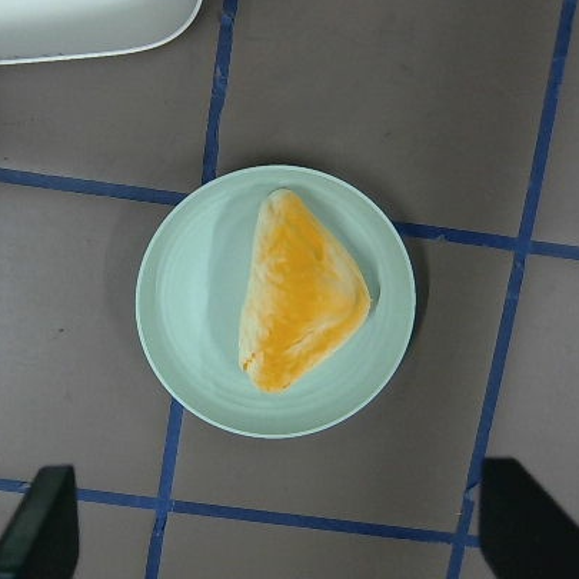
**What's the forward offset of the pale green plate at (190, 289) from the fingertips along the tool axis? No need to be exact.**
13in.

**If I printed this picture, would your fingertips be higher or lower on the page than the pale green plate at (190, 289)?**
Lower.

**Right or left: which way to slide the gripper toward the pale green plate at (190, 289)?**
Left.

